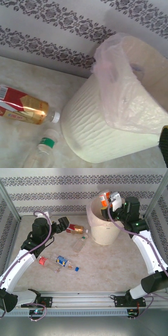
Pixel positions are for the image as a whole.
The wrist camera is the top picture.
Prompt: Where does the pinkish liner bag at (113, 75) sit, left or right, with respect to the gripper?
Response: right

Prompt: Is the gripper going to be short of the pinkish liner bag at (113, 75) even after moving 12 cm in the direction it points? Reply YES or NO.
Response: YES

